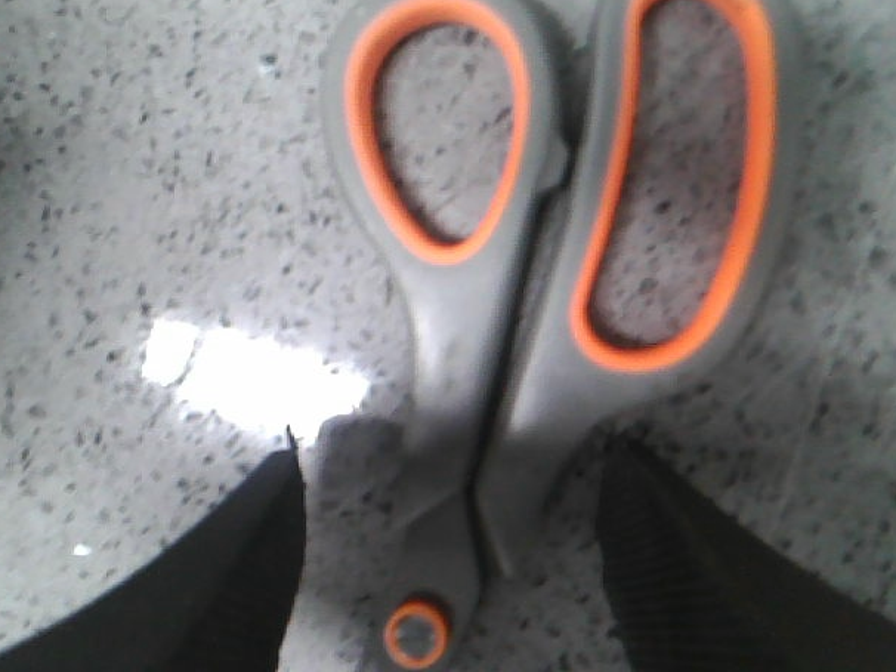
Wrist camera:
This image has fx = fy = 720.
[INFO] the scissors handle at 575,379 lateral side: right
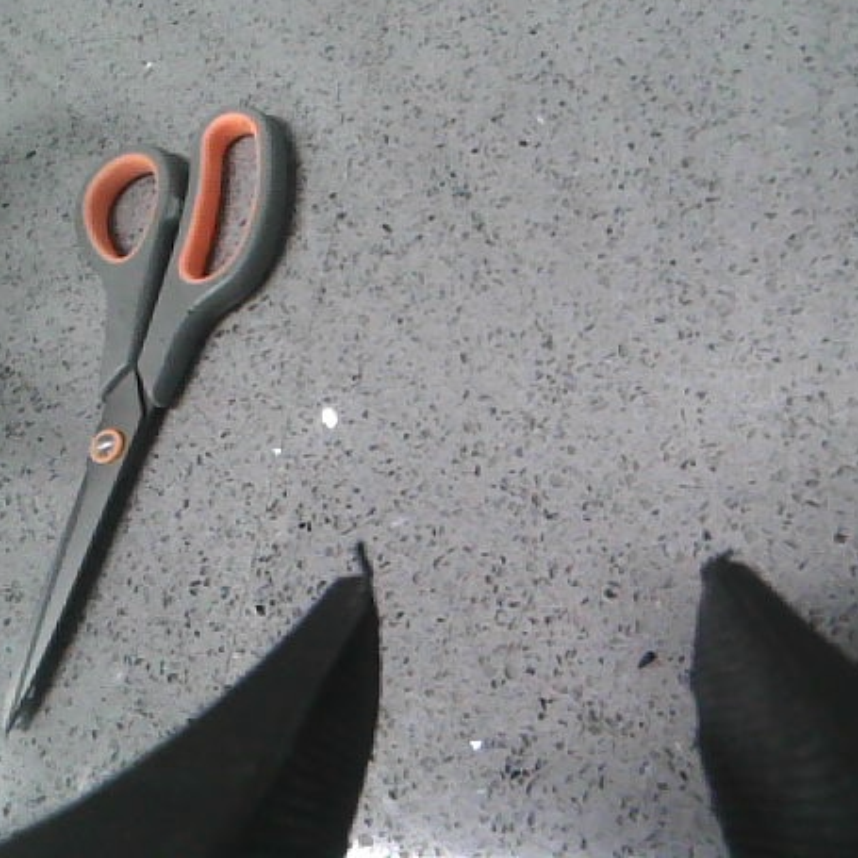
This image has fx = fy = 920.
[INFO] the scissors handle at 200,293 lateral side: left
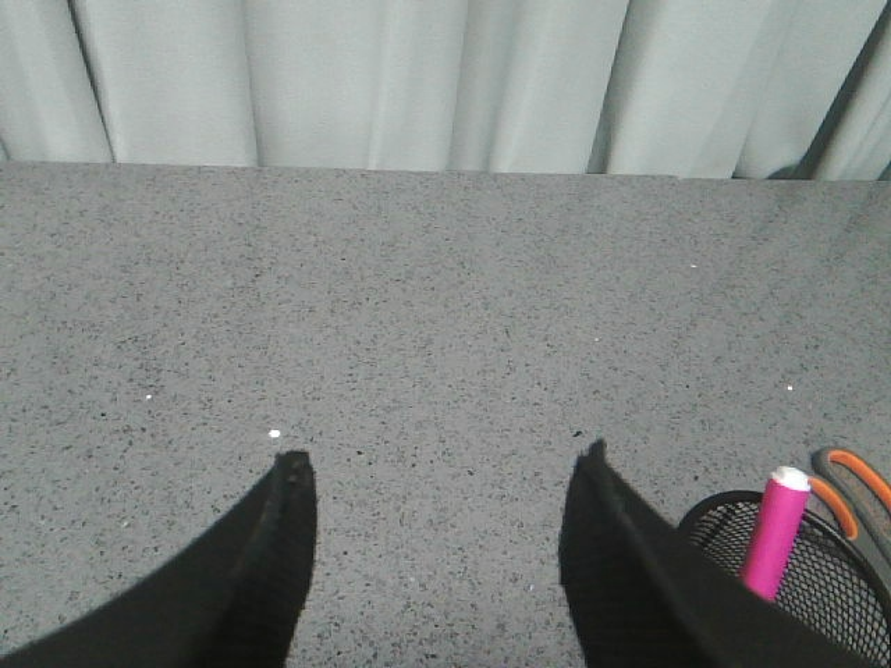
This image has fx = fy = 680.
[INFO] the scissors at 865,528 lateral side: right
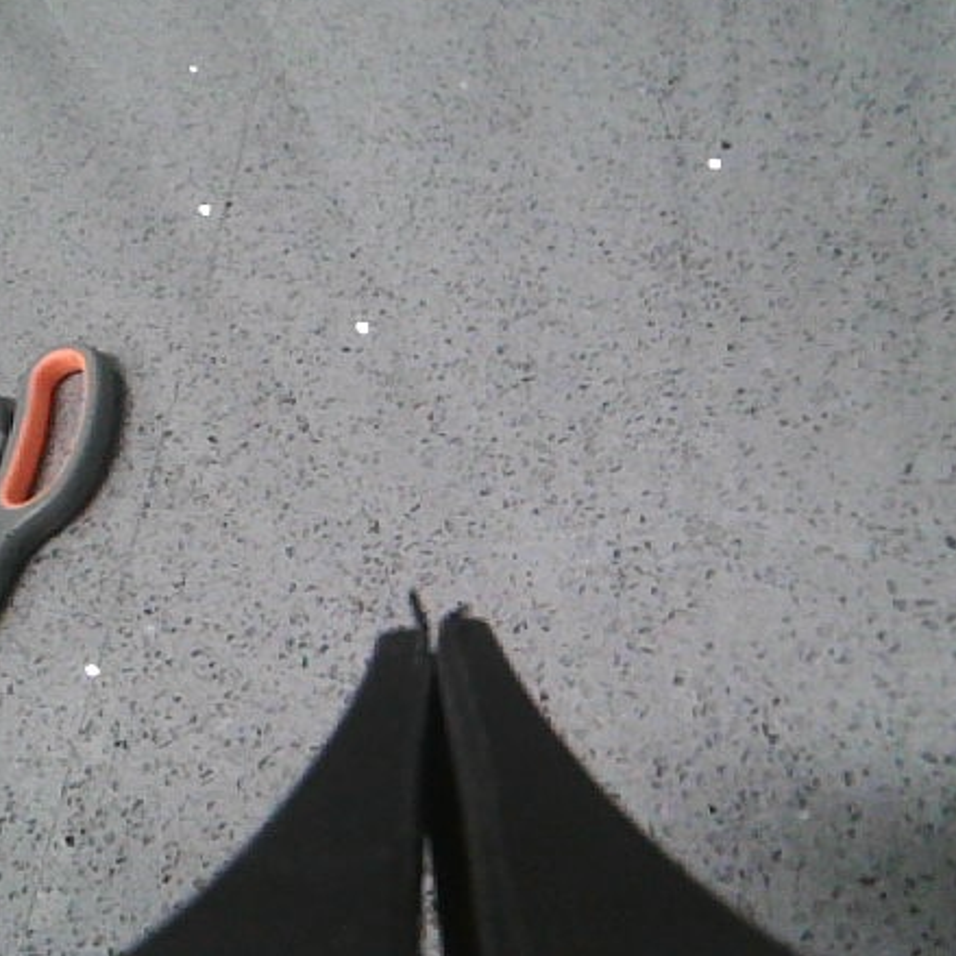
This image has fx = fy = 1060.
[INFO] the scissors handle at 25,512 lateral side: left
